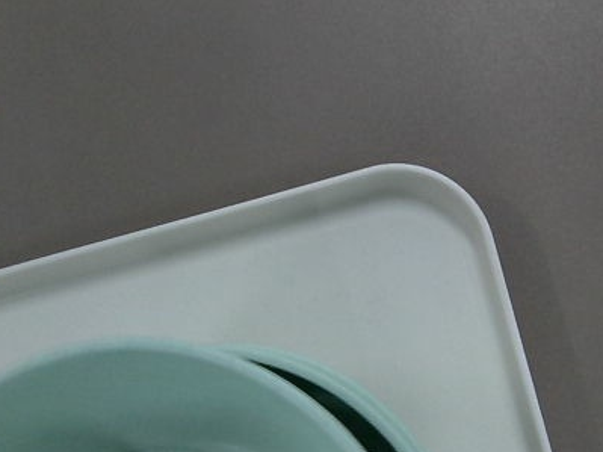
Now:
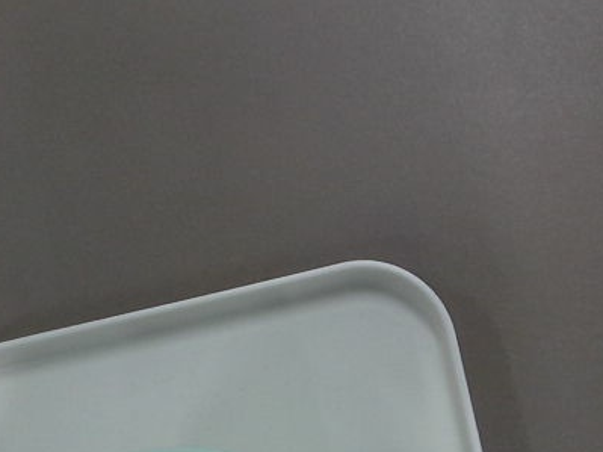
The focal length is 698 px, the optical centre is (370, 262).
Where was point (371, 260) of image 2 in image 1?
[402, 164]
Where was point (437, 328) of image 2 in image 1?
[472, 232]
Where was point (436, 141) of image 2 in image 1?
[463, 39]
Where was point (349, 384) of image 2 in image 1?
[383, 294]
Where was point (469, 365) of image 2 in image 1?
[507, 269]
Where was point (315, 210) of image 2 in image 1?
[338, 117]
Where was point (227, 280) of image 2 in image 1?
[249, 193]
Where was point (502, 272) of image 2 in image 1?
[538, 173]
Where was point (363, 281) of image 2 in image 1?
[393, 187]
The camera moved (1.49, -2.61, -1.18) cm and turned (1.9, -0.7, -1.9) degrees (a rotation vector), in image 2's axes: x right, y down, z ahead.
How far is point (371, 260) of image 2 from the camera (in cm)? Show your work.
Same point in image 1: (402, 164)
Lens distortion: small
Corrected for the turn = (402, 164) rotated by (-1.9, 0.7, 1.9) degrees = (413, 189)
Disparity in y = 189 − 260 = -71 px
Pixels from centre = 189 − 262 = -73 px
Depth = (focal length × move down − pixels from centre × move ahead) / disparity = (698 × (-2.61) − (-73) × (-1.18)) / (-71) = (-1821.78 − 86.14) / (-71) = -1907.92 / (-71) = 26.9 cm
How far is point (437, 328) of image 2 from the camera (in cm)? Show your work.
Same point in image 1: (472, 232)
Lens distortion: small
Corrected for the turn = (472, 232) rotated by (-1.9, 0.7, 1.9) degrees = (481, 259)
Disparity in y = 259 − 328 = -69 px
Pixels from centre = 259 − 262 = -3 px
Depth = (focal length × move down − pixels from centre × move ahead) / disparity = (698 × (-2.61) − (-3) × (-1.18)) / (-69) = (-1821.78 − 3.54) / (-69) = -1825.32 / (-69) = 26.5 cm
